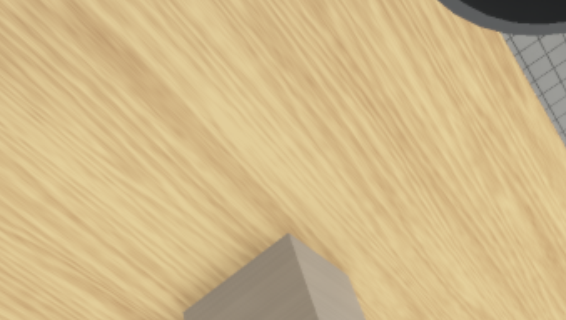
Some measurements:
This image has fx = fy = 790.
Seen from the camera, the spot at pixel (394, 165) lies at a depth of 31.4 cm.
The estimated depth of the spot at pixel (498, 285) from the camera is 38.6 cm.
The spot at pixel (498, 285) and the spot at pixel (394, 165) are 11.2 cm apart.
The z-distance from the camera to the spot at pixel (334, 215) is 32.4 cm.
